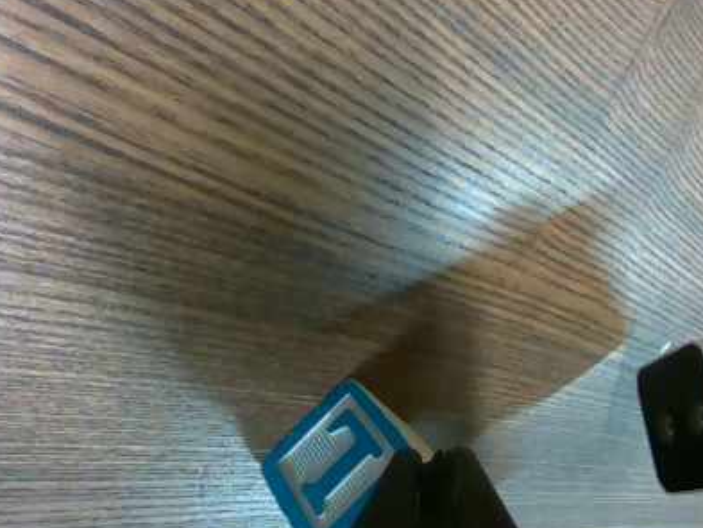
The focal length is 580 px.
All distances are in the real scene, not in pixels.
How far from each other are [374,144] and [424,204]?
0.065ft

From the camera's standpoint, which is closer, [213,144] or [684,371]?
[213,144]

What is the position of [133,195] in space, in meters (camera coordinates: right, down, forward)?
(-0.035, -0.011, 0.101)

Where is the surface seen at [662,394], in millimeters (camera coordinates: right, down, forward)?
(97, 41, 169)

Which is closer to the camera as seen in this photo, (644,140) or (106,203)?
(106,203)

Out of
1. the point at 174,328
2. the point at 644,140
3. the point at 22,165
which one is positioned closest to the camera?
the point at 22,165

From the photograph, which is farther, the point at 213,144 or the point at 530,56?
the point at 530,56

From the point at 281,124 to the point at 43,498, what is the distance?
0.270 ft

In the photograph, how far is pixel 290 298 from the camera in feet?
0.402

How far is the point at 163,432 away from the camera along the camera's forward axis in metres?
0.122

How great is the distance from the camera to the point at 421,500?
79 millimetres

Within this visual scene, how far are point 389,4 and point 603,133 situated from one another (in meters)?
0.073

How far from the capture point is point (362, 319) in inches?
5.26

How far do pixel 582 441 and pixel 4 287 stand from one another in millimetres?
189

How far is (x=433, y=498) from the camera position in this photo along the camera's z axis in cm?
8.0

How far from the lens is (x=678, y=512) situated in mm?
297

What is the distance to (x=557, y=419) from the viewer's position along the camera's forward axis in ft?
0.635

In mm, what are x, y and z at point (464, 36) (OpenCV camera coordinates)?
(23, -46, 115)

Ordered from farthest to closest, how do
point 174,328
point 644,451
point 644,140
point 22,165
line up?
point 644,451
point 644,140
point 174,328
point 22,165

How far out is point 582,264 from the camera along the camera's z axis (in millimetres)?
164

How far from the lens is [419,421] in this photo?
0.159 m

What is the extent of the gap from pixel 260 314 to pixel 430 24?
66mm

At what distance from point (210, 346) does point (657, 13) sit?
0.431ft
